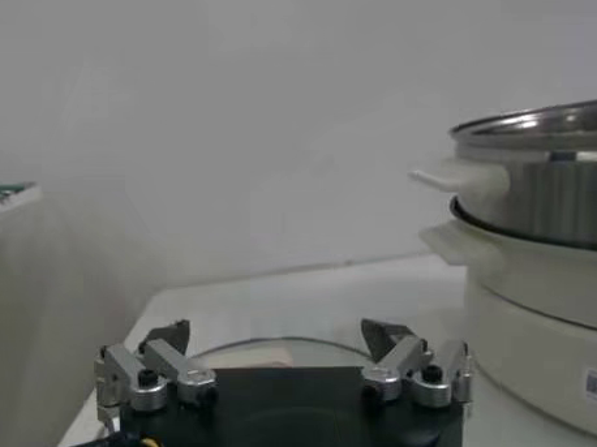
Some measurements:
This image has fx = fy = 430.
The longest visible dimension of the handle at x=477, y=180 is 7.4 cm.
